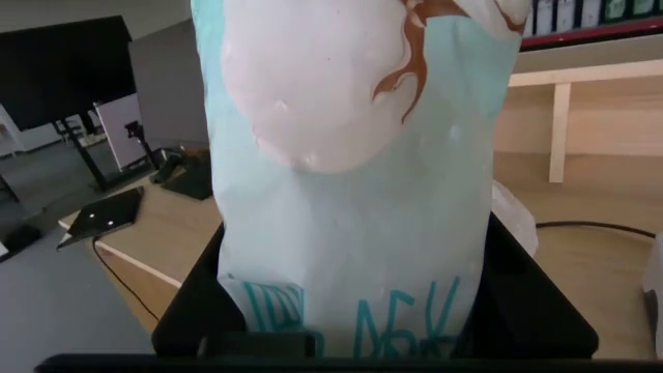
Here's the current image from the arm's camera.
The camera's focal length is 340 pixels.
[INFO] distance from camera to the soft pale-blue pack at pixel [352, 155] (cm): 6.2
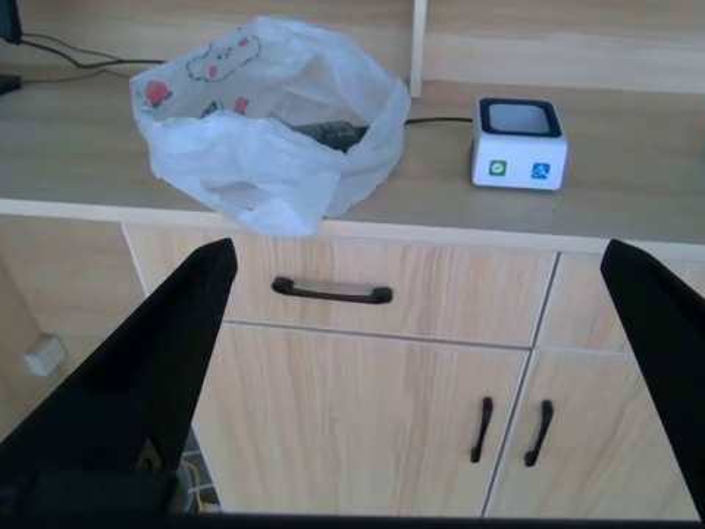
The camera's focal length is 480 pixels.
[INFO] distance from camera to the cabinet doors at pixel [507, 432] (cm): 60.5
